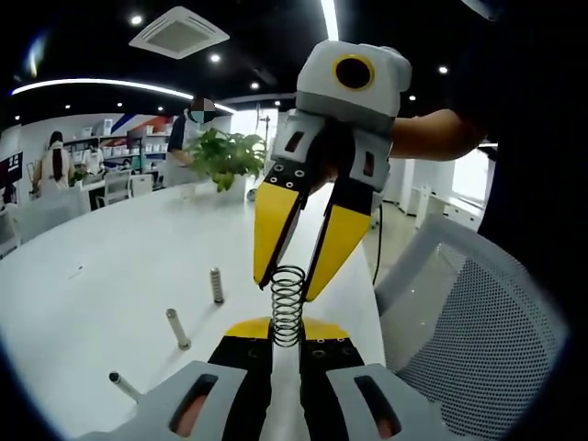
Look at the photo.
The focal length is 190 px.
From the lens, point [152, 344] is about 15 centimetres away.
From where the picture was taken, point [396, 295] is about 28 centimetres away.
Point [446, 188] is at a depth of 342 centimetres.
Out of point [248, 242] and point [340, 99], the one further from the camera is point [248, 242].
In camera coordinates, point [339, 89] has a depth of 10 centimetres.
